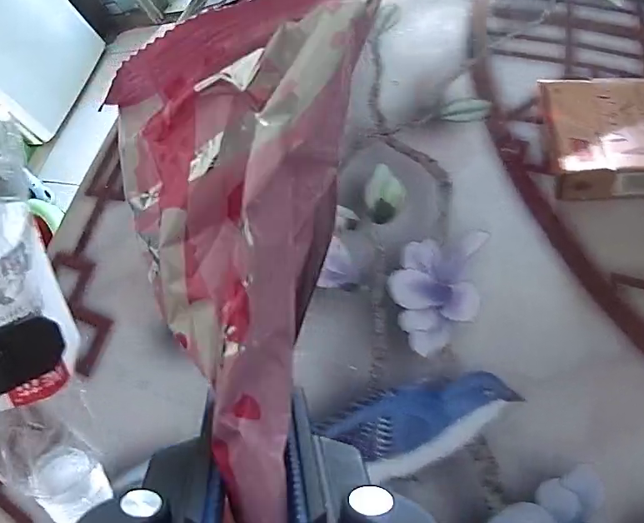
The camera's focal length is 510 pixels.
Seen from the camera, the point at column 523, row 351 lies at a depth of 20.2 cm.
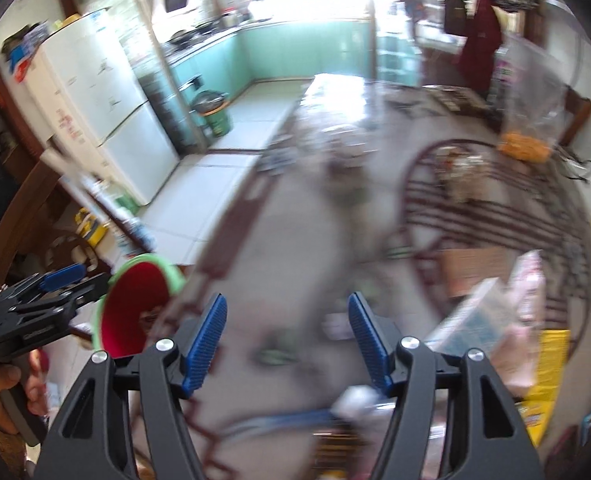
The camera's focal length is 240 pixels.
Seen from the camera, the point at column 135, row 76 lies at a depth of 116.7 cm.
